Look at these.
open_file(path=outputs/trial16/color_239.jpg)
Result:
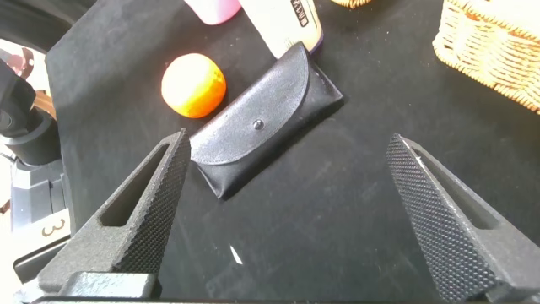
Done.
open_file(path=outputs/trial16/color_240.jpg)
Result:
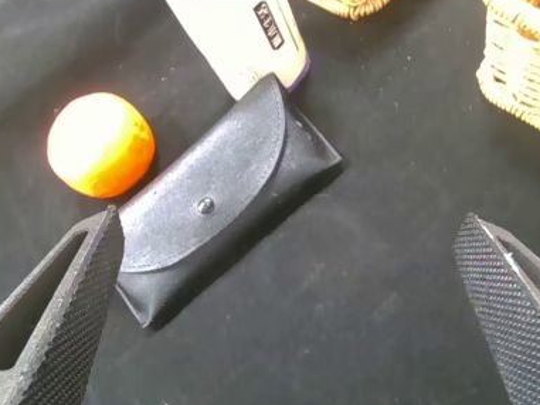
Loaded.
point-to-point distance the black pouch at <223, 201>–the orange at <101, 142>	10.5 cm
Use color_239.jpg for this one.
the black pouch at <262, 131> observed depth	26.3 cm
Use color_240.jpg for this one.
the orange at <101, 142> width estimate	7.4 cm
